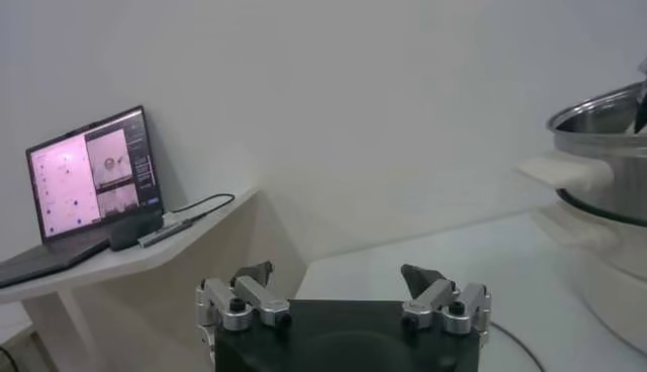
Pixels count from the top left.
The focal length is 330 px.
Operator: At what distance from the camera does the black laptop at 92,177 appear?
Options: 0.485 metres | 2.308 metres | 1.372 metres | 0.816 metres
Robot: 0.816 metres
